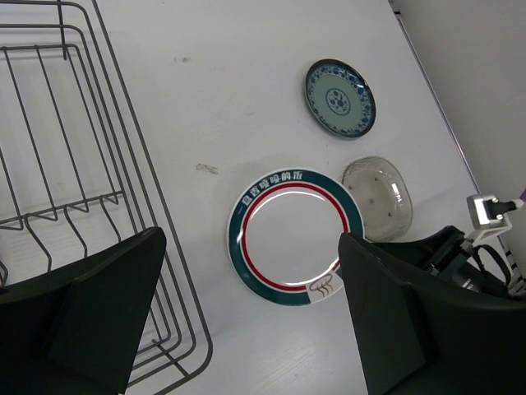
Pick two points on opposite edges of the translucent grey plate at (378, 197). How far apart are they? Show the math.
Actual span ≈ 14.7 cm
Edges: (362, 158), (397, 237)
Span in pixels = √((397 - 362)² + (237 - 158)²) = 86 px
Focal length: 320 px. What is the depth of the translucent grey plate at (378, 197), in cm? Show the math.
Depth = focal length · actual span / span in pixels = 320 · 14.7 / 86 = 54.7 cm
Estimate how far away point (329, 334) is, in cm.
45.5
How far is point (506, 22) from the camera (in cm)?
61.7
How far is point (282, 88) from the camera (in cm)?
52.9
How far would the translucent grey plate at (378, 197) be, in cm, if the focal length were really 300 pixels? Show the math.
Depth = focal length · actual span / span in pixels = 300 · 14.7 / 86 = 51.3 cm
